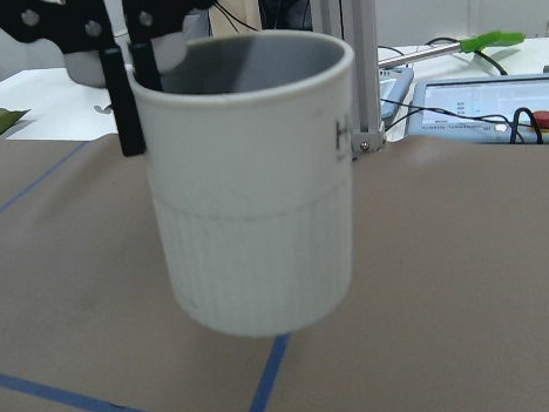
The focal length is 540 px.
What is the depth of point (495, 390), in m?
0.330
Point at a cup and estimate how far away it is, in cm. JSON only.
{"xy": [245, 127], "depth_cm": 19.5}
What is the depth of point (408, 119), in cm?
85.9
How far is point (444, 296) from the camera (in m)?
0.406
